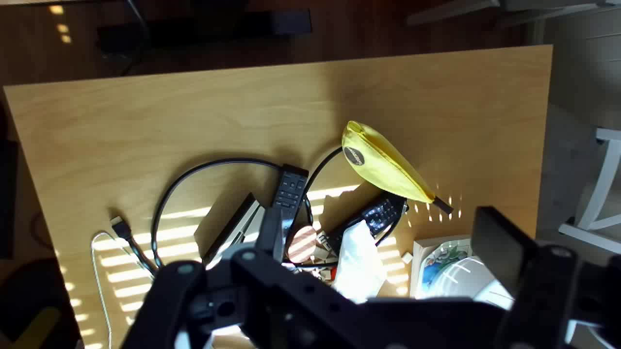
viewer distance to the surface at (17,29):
102 centimeters
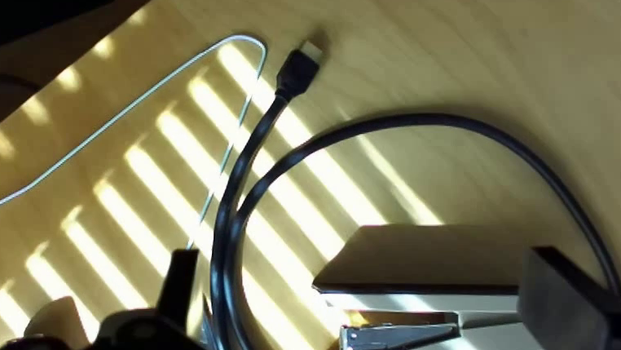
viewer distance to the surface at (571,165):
41 centimeters
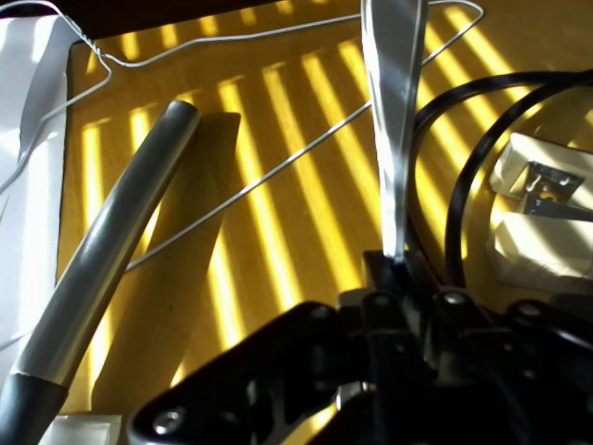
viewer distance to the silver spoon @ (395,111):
14 centimeters
